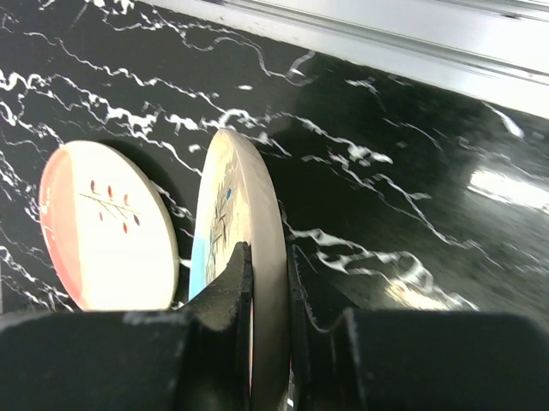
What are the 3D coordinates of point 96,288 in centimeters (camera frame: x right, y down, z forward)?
(-21.0, 9.1, 38.5)

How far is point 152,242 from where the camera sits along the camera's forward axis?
1.065 ft

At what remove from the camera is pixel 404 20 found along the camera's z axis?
0.628 ft

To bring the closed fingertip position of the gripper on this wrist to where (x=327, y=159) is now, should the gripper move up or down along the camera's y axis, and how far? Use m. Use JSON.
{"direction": "up", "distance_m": 0.053}

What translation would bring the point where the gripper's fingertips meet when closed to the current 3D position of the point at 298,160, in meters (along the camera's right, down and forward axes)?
(0.016, -0.054, 0.091)

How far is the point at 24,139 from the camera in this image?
397mm

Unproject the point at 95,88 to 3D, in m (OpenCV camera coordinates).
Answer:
(-0.175, -0.116, 0.320)

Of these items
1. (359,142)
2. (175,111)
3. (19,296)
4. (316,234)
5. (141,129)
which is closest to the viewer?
(359,142)

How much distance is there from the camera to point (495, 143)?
18.3 cm

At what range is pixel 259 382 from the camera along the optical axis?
9.6cm

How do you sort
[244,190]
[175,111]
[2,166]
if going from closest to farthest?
[244,190]
[175,111]
[2,166]

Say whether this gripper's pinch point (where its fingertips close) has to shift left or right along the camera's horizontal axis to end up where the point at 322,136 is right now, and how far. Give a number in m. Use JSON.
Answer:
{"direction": "right", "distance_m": 0.032}

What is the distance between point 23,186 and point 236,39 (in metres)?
0.36

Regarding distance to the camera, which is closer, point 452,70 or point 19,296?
point 452,70

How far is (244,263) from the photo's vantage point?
0.12 metres

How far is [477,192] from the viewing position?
0.19m

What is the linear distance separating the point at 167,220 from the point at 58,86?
0.626 feet

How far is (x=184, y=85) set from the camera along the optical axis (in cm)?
27.1

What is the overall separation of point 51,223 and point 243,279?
0.39 m

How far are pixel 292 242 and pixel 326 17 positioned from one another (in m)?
0.16

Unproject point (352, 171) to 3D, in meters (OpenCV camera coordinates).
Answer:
(0.050, -0.025, 0.224)

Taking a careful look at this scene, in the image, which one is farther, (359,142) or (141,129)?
(141,129)

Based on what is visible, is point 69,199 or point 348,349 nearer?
point 348,349

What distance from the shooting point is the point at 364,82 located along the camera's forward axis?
20.8 centimetres

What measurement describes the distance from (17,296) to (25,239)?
11.7 centimetres

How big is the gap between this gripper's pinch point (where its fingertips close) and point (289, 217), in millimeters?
106

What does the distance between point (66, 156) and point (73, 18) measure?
0.13m
